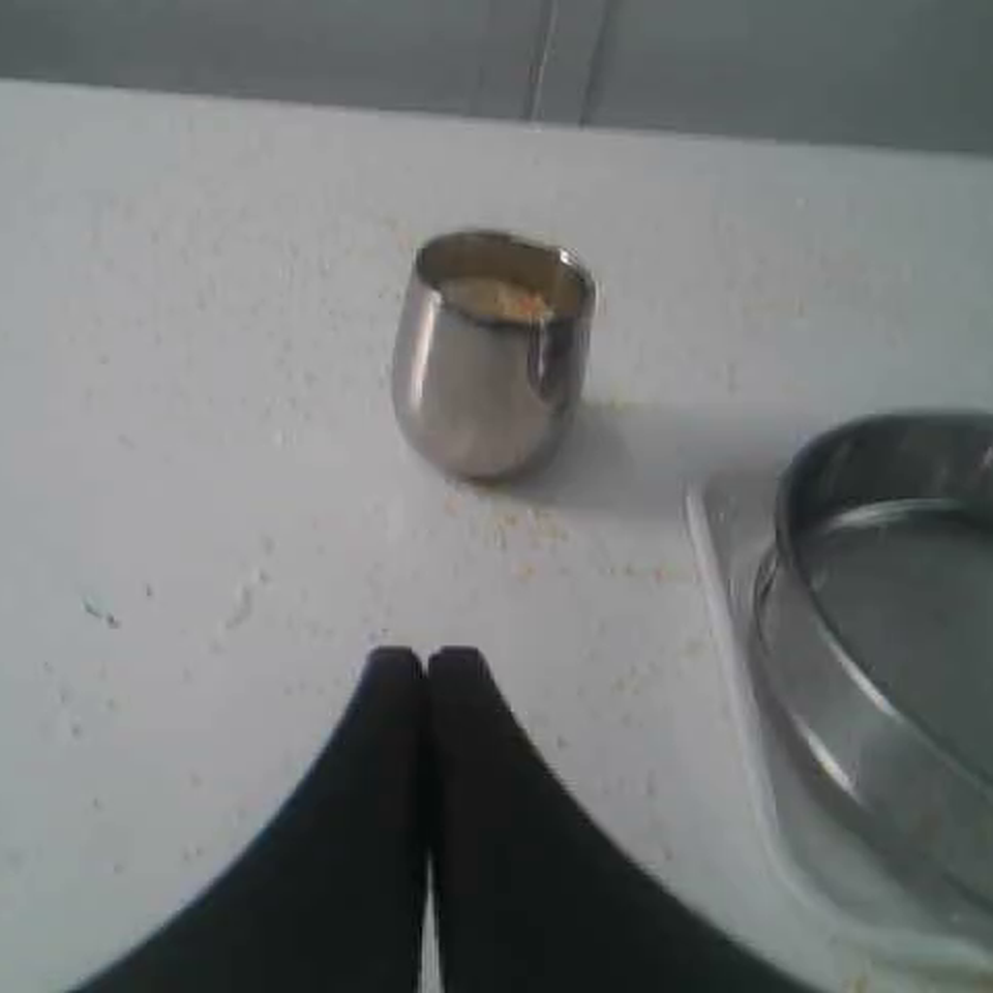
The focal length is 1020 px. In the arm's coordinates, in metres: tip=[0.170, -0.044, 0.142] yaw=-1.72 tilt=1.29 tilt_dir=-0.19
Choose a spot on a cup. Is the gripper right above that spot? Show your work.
Cup: pixel (493, 356)
Where the gripper would land: below the picture
Gap right in the picture ≈ 0.041 m
Gap up in the picture ≈ 0.225 m
Picture right, in the arm's axes = (cos(yaw), sin(yaw)) = (cos(-1.72), sin(-1.72)) = (-0.149, -0.989)
Picture up, in the arm's axes = (-sin(yaw), cos(yaw)) = (0.989, -0.149)
Move = gap right · picture right + gap up · picture up = 0.041 · (-0.149, -0.989) + 0.225 · (0.989, -0.149) = (0.216, -0.074) m
New position = tip + move = (0.170, -0.044) + (0.216, -0.074) = (0.386, -0.118) m
Distance to move = √(0.216² + (-0.074)²) = 0.228 m
Lined up (within 0.02 m)? 0.228 ≥ 0.02, so no
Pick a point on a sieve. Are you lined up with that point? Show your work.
Sieve: pixel (929, 619)
Where the gripper would land: below the picture
Gap right in the picture ≈ 0.196 m
Gap up in the picture ≈ 0.166 m
Picture right, in the arm's axes = (cos(yaw), sin(yaw)) = (cos(-1.72), sin(-1.72)) = (-0.149, -0.989)
Picture up, in the arm's axes = (-sin(yaw), cos(yaw)) = (0.989, -0.149)
Move = gap right · picture right + gap up · picture up = 0.196 · (-0.149, -0.989) + 0.166 · (0.989, -0.149) = (0.135, -0.219) m
New position = tip + move = (0.170, -0.044) + (0.135, -0.219) = (0.305, -0.263) m
Distance to move = √(0.135² + (-0.219)²) = 0.257 m
Lined up (within 0.02 m)? 0.257 ≥ 0.02, so no
